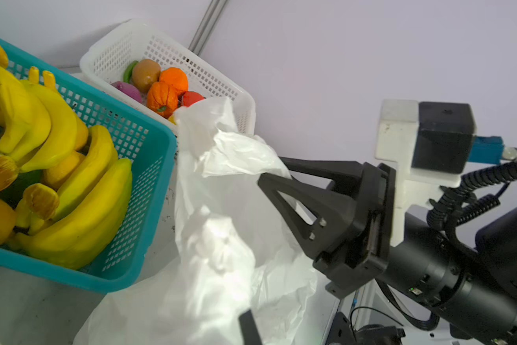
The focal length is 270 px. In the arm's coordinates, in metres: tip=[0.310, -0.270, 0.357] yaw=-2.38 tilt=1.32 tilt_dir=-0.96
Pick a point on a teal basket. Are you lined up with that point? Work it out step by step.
Teal basket: pixel (137, 130)
Spot straight below the gripper: (224, 303)
Offset right in the picture: about -0.032 m
Offset up in the picture: about 0.323 m
Picture right, in the arm's axes = (cos(yaw), sin(yaw)) = (cos(-2.38), sin(-2.38)) = (-0.724, -0.690)
Picture up, in the arm's axes = (-sin(yaw), cos(yaw)) = (0.690, -0.724)
Move = offset right * picture right + offset up * picture up = -0.032 * (-0.724, -0.690) + 0.323 * (0.690, -0.724) = (0.246, -0.212) m
Target = tip + move = (0.310, -0.270) + (0.246, -0.212) = (0.556, -0.482) m
Length of the move = sqrt(0.246^2 + (-0.212)^2) = 0.325 m
Lined up (within 0.02 m)? 0.325 >= 0.02, so no
